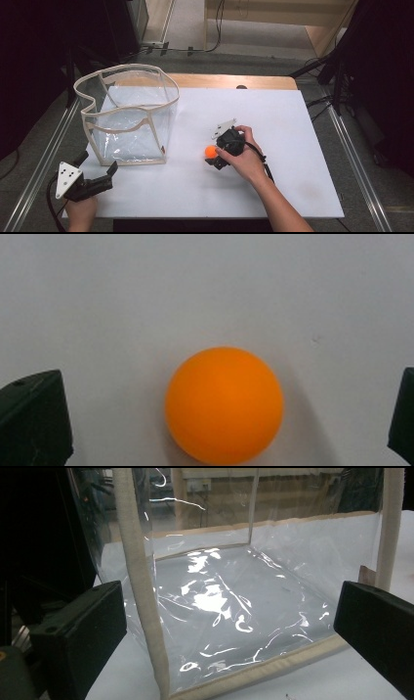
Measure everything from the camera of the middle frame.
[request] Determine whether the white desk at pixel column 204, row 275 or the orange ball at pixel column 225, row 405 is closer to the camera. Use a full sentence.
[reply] Comparing the white desk at pixel column 204, row 275 and the orange ball at pixel column 225, row 405, the smaller distance from the camera belongs to the orange ball.
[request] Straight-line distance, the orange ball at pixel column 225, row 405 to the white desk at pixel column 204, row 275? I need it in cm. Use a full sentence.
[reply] Measured point to point, the orange ball at pixel column 225, row 405 and the white desk at pixel column 204, row 275 are 7.8 cm apart.
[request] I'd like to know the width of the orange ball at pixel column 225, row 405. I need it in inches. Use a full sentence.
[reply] The span of the orange ball at pixel column 225, row 405 from edge to edge is 1.5 in.
